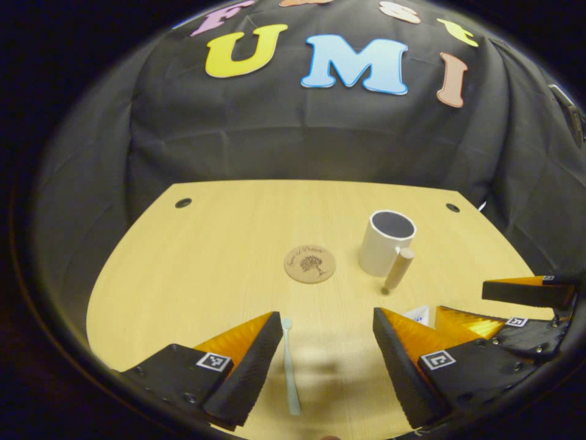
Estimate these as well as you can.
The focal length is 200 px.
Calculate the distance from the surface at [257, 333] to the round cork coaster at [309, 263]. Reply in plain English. Straight-line distance, the surface at [257, 333] to the round cork coaster at [309, 263]: 29.0 cm.
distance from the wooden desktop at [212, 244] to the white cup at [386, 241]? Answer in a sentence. The wooden desktop at [212, 244] and the white cup at [386, 241] sit about 38.9 cm from each other.
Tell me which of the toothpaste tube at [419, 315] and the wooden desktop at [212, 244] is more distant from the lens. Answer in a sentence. As for the toothpaste tube at [419, 315] and the wooden desktop at [212, 244], the farther away is the wooden desktop.
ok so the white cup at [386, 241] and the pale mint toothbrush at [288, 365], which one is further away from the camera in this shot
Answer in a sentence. Given the white cup at [386, 241] and the pale mint toothbrush at [288, 365], the farther one from the lens is the white cup.
